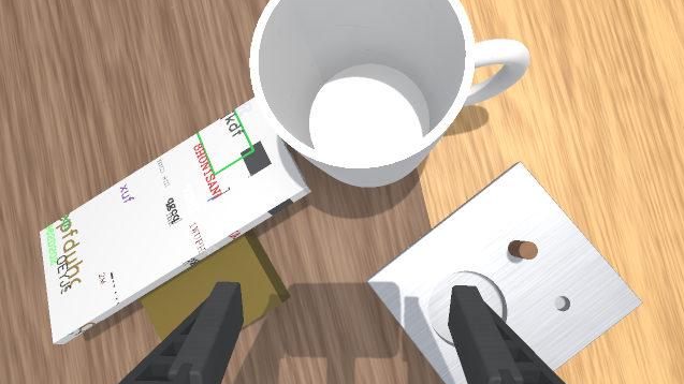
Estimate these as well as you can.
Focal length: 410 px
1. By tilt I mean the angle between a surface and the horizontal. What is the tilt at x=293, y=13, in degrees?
90
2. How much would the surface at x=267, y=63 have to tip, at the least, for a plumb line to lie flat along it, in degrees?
0
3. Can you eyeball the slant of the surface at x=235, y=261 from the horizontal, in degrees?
0
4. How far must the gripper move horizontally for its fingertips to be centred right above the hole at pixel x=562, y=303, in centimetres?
11
